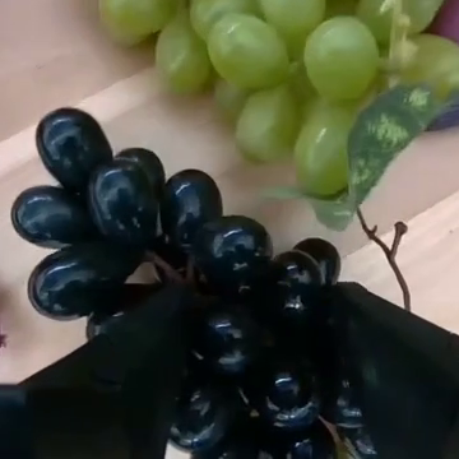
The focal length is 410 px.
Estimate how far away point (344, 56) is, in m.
0.103
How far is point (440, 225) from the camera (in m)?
0.174
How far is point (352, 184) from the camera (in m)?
0.098
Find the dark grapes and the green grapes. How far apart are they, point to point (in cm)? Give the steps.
Dark grapes: at (151, 218), depth ~ 11.0 cm
Green grapes: at (278, 58), depth ~ 11.7 cm
Difference across the image ~ 5.8 cm
Depth difference = 11.7 - 11.0 = 0.7 cm
Distance = sqrt(difference across the image**2 + depth difference**2) = sqrt(5.8**2 + 0.7**2) = 5.8 cm
